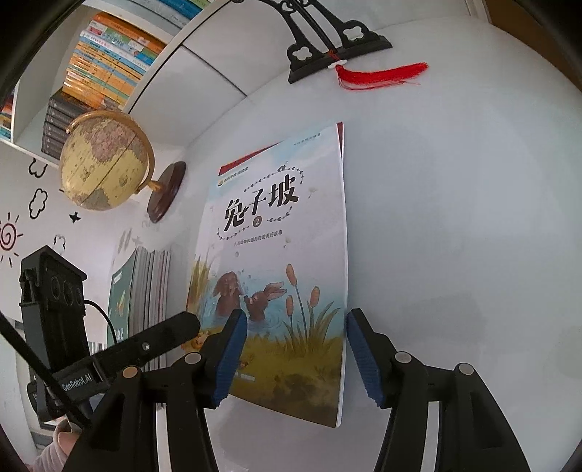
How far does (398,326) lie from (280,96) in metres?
0.310

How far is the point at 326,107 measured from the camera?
192 mm

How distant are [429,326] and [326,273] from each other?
7.0 centimetres

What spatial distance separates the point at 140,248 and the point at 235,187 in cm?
17.0

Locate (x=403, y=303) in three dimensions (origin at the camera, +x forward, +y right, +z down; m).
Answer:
(0.110, 0.059, 0.026)

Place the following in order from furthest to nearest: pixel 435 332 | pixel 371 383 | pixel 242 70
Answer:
pixel 242 70 → pixel 435 332 → pixel 371 383

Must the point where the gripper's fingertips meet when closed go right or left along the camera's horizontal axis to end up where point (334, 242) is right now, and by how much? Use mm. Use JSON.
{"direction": "right", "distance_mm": 24}

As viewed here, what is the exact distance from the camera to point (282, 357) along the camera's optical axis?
0.441ft

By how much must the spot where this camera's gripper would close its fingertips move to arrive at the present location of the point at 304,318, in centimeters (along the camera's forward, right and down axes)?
(0.5, 0.5, 0.2)

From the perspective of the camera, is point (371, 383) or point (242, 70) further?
point (242, 70)

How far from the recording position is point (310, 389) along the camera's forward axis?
118 mm

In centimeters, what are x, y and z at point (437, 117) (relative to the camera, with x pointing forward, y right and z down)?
(12.0, 10.9, -10.6)

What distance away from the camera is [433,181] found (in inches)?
4.55

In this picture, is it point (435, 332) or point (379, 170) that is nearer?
point (435, 332)

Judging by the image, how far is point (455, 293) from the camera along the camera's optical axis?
9.4cm

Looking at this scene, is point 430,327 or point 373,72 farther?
point 373,72

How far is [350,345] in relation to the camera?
118 mm

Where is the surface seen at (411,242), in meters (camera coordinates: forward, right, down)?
(0.116, 0.067, -0.008)

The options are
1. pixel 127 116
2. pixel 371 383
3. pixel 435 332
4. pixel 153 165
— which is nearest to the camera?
pixel 371 383

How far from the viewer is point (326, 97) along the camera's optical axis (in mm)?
197

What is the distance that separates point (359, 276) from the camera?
129 mm

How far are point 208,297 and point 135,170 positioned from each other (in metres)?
0.271

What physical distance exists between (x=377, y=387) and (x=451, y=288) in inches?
2.66

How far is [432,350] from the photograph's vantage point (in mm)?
93

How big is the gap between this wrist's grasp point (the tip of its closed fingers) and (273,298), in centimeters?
2.9

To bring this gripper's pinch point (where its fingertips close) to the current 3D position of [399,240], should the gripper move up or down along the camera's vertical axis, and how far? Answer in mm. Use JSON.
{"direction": "up", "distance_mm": 46}
